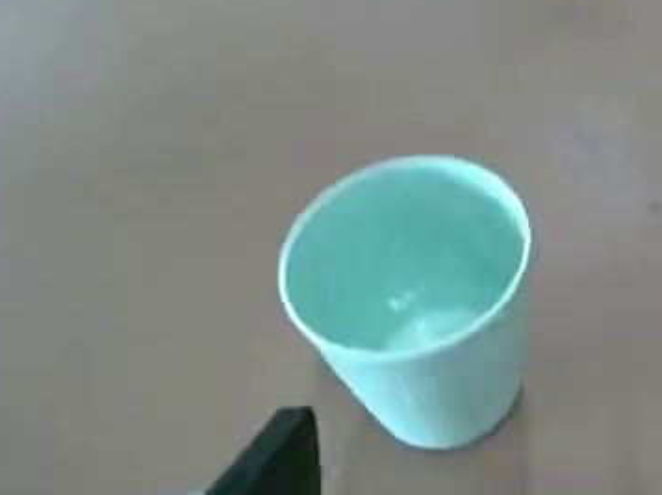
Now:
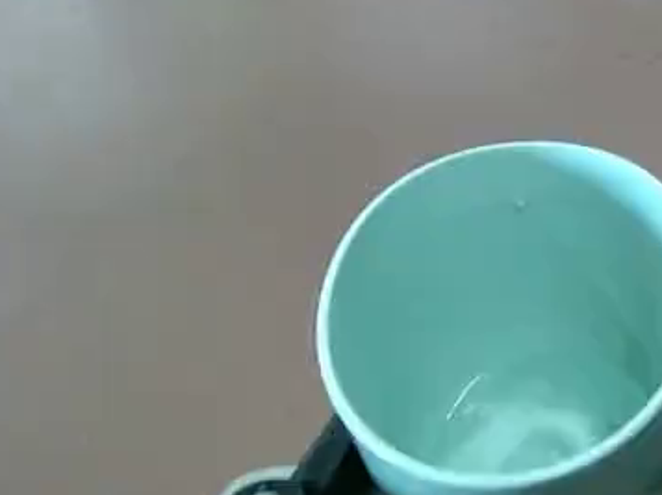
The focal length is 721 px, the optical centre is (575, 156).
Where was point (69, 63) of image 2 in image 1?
[73, 24]
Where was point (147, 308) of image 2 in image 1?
[205, 225]
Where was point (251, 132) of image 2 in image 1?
[246, 80]
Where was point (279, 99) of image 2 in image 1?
[262, 48]
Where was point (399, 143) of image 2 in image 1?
[367, 82]
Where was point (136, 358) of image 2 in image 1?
[208, 259]
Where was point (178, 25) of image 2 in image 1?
out of view
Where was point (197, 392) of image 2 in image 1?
[256, 278]
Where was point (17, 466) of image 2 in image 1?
[153, 331]
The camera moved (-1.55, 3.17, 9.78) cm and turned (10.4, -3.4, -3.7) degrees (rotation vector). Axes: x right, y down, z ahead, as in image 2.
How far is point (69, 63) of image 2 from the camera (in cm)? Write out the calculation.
In image 1: (73, 24)
Lens distortion: small
With the camera's turn undone = (73, 24) rotated by (-10.4, 3.4, 3.7) degrees = (148, 130)
Disparity in x = 148 - 69 = 79 px
Pixels from centre = 148 - 575 = -427 px
Depth = (focal length · move right - pixels from centre · move ahead) / disparity = (721 · (-1.55) - (-427) · 9.78) / 79 = (-1117.55 - (-4176.06)) / 79 = 3058.51 / 79 = 38.7 cm
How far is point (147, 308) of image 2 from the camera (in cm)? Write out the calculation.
In image 1: (205, 225)
Lens distortion: small
With the camera's turn undone = (205, 225) rotated by (-10.4, 3.4, 3.7) degrees = (239, 334)
Disparity in x = 239 - 147 = 92 px
Pixels from centre = 239 - 575 = -336 px
Depth = (focal length · move right - pixels from centre · move ahead) / disparity = (721 · (-1.55) - (-336) · 9.78) / 92 = (-1117.55 - (-3286.08)) / 92 = 2168.53 / 92 = 23.6 cm
